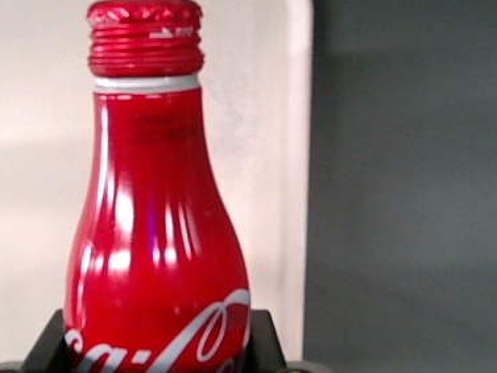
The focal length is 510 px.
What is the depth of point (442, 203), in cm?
22.8
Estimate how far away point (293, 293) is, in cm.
24.3
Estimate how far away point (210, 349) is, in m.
0.120
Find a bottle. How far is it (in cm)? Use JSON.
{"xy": [157, 297], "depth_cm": 11.6}
